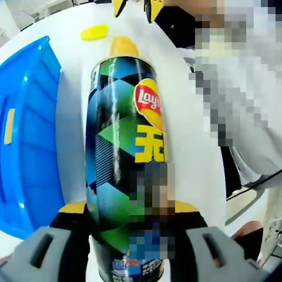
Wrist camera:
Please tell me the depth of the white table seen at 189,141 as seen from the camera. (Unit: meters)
0.149
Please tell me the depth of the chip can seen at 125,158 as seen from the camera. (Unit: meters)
0.071
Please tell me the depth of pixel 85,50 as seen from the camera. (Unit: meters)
0.167
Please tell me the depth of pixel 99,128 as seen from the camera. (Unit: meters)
0.076
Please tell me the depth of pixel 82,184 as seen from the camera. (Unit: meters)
0.123
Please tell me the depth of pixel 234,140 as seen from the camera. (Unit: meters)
0.200
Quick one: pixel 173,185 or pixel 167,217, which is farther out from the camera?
pixel 173,185
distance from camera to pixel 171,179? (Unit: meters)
0.136
